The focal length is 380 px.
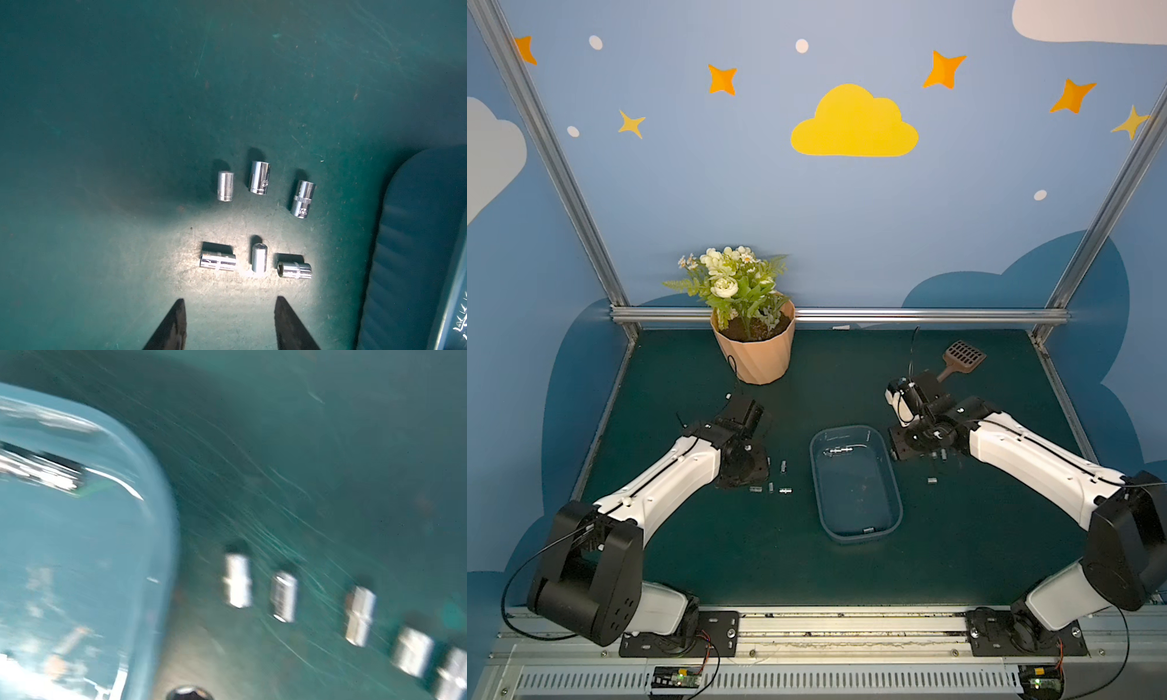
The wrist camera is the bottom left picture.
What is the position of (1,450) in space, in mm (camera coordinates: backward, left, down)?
(-191, 126, -38)

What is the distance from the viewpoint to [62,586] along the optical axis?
0.191 m

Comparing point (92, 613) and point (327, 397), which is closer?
point (92, 613)

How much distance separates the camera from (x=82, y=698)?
18.9 centimetres

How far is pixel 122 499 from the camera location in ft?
0.646

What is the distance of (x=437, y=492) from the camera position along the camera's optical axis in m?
0.218

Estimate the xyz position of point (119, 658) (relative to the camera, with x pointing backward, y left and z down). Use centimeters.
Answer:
(-19.2, 6.0, 6.6)

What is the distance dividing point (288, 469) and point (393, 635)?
9.6 centimetres

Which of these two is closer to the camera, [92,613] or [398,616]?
[92,613]

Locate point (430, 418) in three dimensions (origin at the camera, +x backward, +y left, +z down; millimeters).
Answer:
(-219, -98, -50)

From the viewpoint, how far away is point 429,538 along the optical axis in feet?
0.709

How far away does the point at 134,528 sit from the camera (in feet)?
0.645

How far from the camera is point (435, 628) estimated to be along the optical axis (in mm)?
215

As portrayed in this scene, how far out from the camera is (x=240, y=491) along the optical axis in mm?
206

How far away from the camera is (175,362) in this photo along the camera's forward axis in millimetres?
206

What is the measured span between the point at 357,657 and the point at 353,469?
9.1 cm

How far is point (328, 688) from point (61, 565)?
6.01 inches

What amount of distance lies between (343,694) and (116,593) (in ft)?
0.418

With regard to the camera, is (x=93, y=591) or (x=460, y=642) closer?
(x=93, y=591)

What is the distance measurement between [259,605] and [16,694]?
0.454 ft
